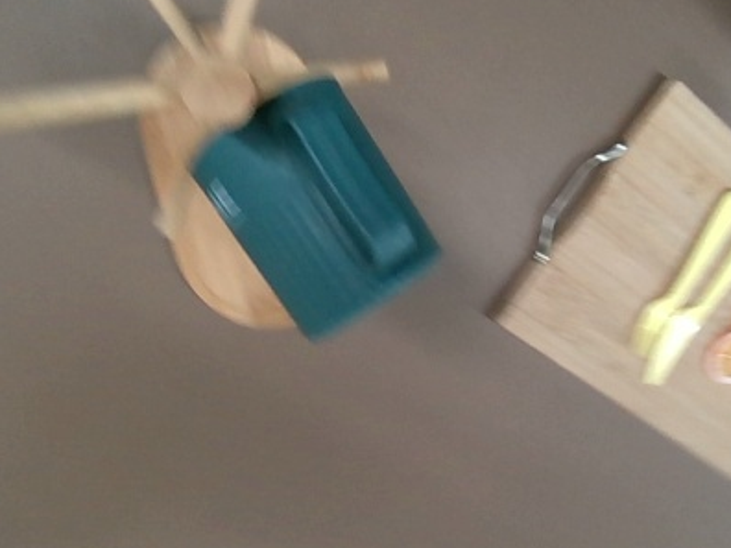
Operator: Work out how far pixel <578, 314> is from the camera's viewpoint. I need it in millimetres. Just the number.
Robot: 603
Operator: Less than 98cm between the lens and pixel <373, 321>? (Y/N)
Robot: Y
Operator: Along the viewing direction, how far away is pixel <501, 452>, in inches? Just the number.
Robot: 25.4
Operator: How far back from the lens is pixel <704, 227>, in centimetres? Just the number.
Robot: 60.2
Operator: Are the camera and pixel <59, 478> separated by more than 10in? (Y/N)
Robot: Y
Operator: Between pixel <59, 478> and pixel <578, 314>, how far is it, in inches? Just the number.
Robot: 17.8
